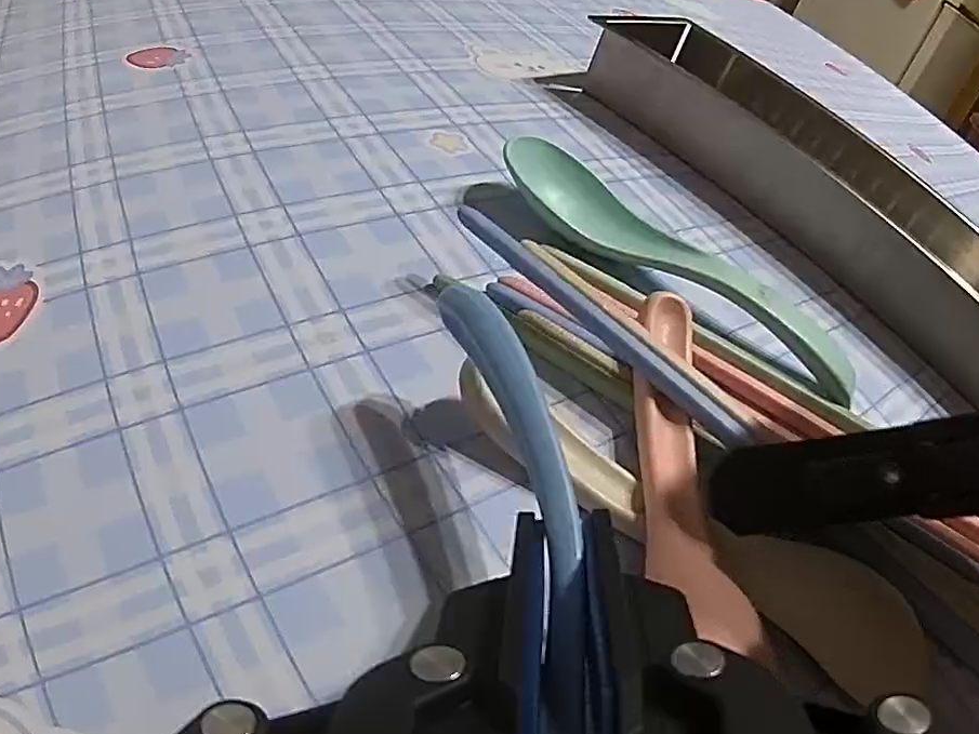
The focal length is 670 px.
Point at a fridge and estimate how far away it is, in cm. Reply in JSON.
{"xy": [926, 45], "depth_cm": 152.3}
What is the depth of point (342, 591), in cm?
12.6
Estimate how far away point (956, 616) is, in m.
0.156
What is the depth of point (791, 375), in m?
0.214
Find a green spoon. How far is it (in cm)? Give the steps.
Position in the image: (559, 187)
Opposite edges: (504, 154), (853, 384)
Apparent span = sqrt((853 - 504)**2 + (384 - 154)**2) = 418 px
Real span ~ 14.0 cm
Distance from the camera = focal length * real span / apparent span = 670 * 14.0 / 418 = 22.4 cm
